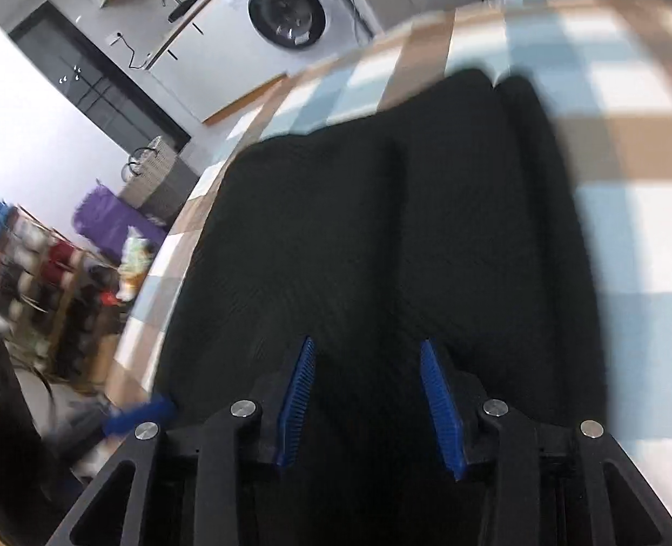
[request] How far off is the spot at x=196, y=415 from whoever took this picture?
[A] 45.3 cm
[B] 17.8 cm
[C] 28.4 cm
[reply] B
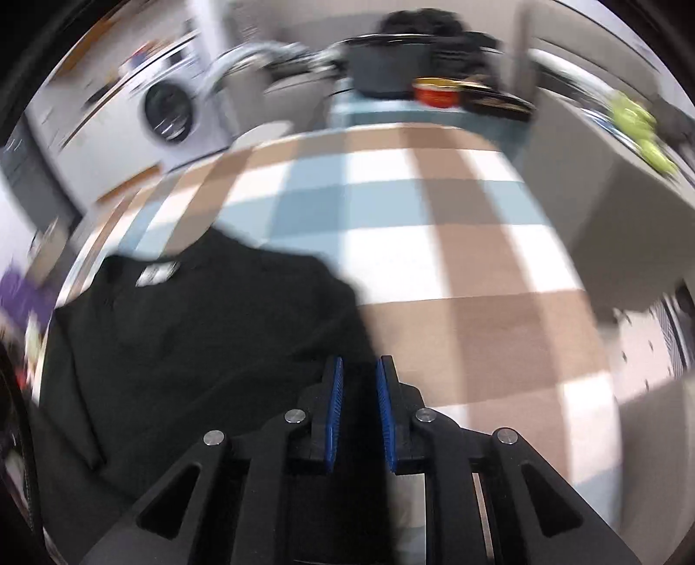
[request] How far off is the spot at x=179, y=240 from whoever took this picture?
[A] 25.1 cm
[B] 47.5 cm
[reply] A
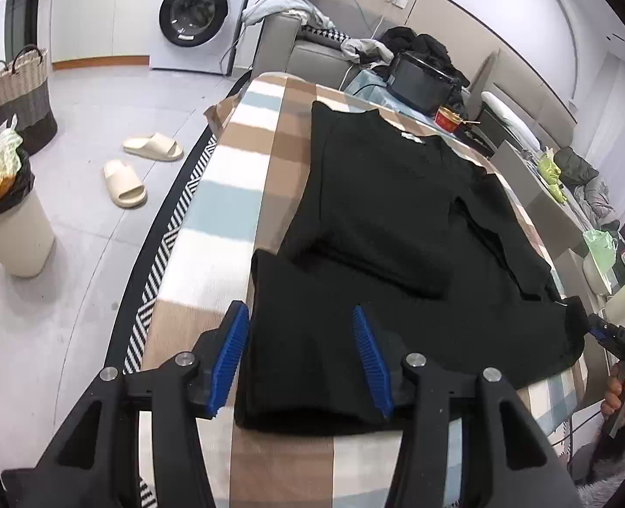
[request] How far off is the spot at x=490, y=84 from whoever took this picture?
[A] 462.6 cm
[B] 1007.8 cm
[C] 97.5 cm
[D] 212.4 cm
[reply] D
